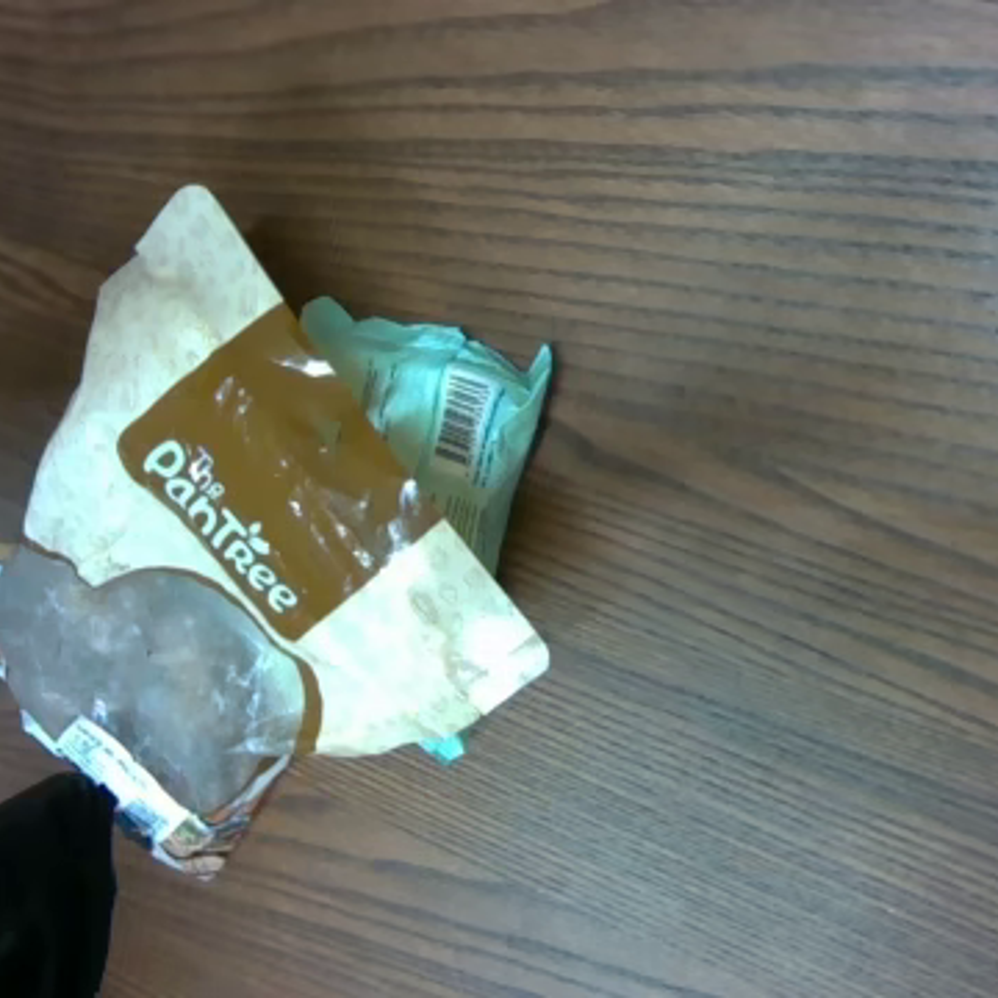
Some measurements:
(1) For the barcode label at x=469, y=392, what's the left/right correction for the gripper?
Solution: 3.4 cm to the left
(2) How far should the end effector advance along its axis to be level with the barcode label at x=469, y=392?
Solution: 16.8 cm
